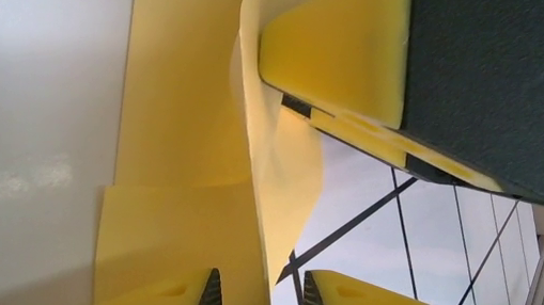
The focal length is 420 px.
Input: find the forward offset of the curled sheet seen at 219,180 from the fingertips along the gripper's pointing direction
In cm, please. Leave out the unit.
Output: 4.5
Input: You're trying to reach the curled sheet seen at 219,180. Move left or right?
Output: left
